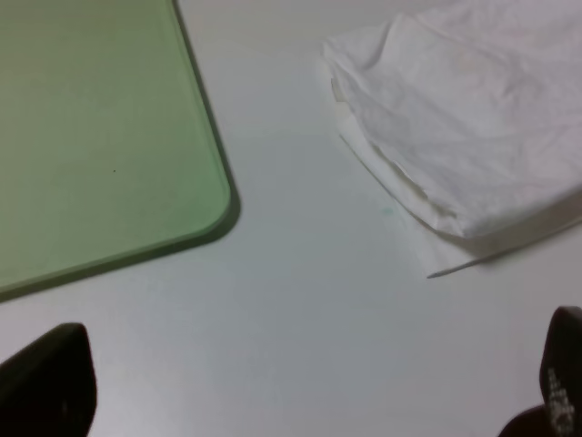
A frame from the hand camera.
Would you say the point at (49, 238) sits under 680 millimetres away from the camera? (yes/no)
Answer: yes
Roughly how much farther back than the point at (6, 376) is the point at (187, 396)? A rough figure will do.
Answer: The gap is 263 millimetres.
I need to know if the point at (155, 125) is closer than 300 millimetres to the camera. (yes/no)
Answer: no
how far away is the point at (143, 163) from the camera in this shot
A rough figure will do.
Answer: Looks like 444 millimetres.
